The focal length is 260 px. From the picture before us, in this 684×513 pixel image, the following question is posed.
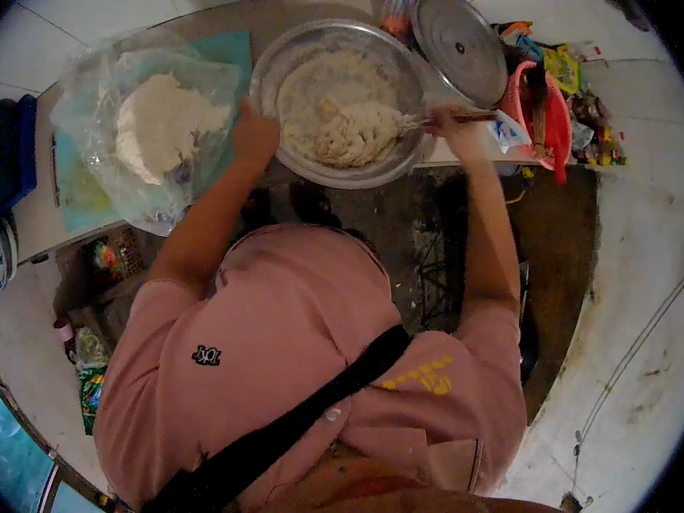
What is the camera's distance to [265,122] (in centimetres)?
37.9

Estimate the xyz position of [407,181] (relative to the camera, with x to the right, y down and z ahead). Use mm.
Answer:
(360, -404, 1363)

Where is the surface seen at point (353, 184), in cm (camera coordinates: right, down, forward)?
(2.0, -12.4, 44.3)

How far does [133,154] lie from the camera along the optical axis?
0.38 metres

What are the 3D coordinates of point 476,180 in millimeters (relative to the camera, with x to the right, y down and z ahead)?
(186, -103, 319)

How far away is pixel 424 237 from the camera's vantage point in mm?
1446

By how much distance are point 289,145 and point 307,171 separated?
0.313ft

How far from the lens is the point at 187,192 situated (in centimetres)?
42.6

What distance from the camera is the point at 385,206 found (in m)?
1.39

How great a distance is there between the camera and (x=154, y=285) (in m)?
0.25

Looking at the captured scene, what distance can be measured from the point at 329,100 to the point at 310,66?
95 millimetres

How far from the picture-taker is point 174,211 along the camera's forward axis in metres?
0.43

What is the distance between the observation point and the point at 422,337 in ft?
0.79

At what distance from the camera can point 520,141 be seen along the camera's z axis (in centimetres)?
52.6

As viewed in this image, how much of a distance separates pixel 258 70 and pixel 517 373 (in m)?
0.57
